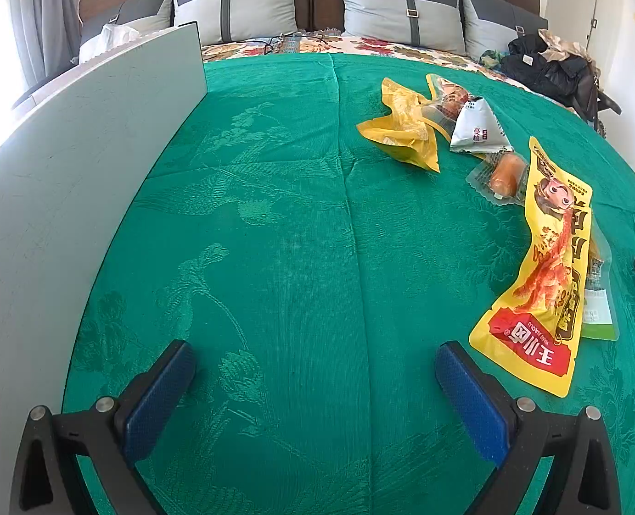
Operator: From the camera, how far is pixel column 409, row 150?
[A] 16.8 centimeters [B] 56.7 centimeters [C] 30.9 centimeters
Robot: A
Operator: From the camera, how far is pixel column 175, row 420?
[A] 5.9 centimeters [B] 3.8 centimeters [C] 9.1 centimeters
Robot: C
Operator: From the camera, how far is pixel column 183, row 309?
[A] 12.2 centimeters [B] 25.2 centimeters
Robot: A
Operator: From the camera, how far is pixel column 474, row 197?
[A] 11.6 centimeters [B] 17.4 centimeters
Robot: B
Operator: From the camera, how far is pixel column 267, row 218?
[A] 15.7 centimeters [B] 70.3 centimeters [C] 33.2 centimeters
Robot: A
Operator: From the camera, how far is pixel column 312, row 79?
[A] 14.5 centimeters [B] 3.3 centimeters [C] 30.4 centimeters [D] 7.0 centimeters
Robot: C
